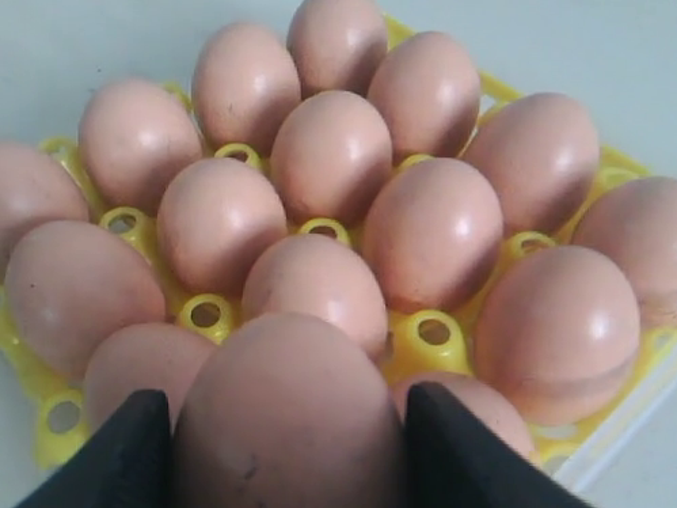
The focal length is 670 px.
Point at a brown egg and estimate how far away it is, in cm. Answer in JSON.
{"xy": [289, 480], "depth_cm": 9.1}
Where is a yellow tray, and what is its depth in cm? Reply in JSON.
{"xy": [429, 338], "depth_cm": 20.1}
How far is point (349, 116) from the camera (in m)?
0.219
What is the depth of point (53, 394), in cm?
19.8
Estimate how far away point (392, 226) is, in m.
0.202
